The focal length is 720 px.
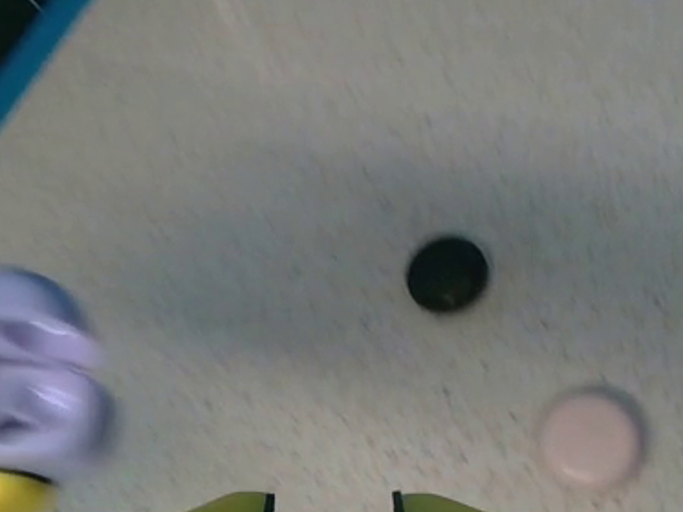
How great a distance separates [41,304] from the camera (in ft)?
0.501

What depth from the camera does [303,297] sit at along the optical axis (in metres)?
0.474

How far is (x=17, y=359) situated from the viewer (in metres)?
0.156

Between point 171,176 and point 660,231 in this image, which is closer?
point 660,231

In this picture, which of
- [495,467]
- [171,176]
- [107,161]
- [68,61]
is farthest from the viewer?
[68,61]

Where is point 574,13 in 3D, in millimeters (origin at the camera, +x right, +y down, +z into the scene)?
(164, -171, 509)

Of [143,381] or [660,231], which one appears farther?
[143,381]

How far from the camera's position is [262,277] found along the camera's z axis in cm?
49.4

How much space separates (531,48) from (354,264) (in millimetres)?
199

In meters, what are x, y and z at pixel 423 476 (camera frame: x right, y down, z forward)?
(0.045, 0.120, 0.389)

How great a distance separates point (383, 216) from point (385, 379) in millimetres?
115

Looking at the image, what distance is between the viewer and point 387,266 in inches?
18.19

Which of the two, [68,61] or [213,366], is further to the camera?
[68,61]

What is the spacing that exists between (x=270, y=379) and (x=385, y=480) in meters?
0.101

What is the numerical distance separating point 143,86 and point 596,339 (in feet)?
1.485

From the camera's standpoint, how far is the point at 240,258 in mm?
509

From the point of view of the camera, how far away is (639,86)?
0.460 m

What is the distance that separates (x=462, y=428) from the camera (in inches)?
15.52

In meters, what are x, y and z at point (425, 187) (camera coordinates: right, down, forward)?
(0.056, -0.046, 0.481)

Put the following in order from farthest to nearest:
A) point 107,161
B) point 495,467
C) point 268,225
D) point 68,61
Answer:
point 68,61
point 107,161
point 268,225
point 495,467

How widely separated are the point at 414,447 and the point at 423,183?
0.581 feet

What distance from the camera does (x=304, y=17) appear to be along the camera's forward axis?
612 mm

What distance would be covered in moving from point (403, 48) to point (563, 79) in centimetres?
12.8
